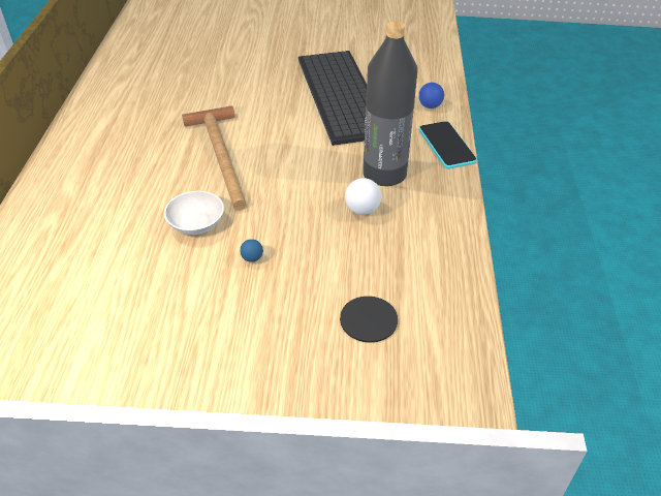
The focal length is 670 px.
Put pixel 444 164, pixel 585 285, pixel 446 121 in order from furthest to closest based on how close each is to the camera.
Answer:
pixel 585 285 > pixel 446 121 > pixel 444 164

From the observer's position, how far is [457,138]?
1.41 metres

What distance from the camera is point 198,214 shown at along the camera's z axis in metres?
1.25

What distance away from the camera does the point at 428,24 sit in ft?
5.89

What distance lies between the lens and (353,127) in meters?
1.43

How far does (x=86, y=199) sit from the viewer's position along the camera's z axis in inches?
50.59

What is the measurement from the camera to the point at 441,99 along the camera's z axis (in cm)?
147.9

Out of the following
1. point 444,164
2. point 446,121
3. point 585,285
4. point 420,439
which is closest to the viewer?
point 420,439

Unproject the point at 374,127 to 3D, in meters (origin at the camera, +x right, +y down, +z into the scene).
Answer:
(0.080, -0.220, 1.232)

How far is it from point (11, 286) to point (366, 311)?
592mm

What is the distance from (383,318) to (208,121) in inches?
24.56

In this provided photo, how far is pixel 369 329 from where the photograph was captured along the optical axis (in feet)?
3.48

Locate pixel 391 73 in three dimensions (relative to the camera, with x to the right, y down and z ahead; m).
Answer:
(0.105, -0.296, 1.149)

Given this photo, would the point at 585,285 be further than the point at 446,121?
Yes

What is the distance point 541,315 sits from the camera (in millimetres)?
2115

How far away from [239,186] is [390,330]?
426mm

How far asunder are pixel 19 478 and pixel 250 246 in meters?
0.49

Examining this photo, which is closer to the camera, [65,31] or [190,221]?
[190,221]

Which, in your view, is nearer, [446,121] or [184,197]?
[184,197]

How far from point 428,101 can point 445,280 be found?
0.50m

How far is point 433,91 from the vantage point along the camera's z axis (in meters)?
1.47

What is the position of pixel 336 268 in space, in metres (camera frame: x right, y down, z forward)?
(0.010, 0.035, 1.160)

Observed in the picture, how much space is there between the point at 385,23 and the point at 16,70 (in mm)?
937
